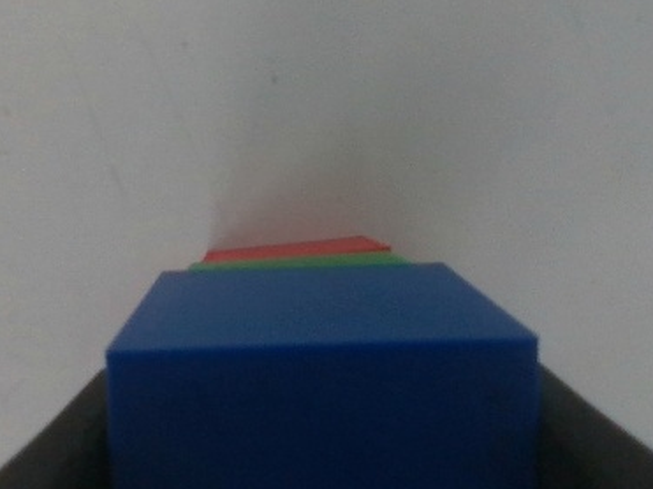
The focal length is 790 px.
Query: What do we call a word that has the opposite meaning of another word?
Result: It is called an antonym.
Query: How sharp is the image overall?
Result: Soft and somewhat blurry
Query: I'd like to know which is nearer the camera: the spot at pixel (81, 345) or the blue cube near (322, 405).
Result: the blue cube near (322, 405)
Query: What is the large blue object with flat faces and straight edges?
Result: It looks like a toy block or cube.
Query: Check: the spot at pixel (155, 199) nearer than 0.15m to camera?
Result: nope
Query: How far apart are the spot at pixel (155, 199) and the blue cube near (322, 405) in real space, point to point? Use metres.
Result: 0.144m
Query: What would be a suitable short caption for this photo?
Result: Colored blocks, seen from above, are stacked on a pale surface.
